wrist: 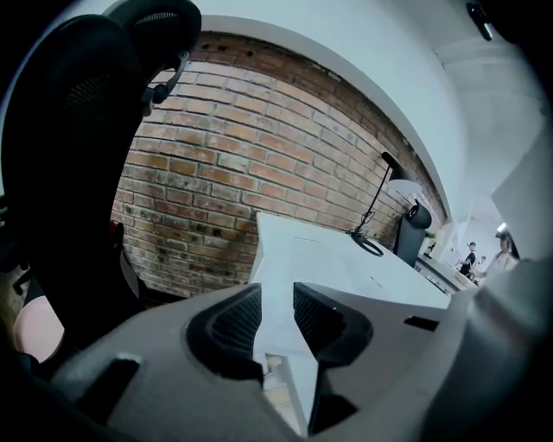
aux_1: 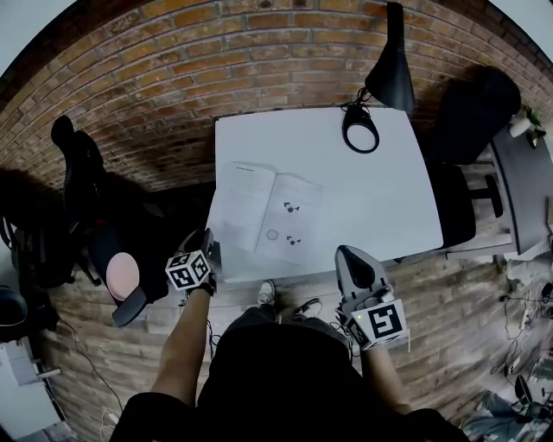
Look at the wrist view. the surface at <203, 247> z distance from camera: 21.9 inches
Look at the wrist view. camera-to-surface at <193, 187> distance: 17.8 inches
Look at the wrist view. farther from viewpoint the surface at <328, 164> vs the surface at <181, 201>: the surface at <328, 164>
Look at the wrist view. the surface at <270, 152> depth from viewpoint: 18.5 inches
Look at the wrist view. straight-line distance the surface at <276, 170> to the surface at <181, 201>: 16.2 inches
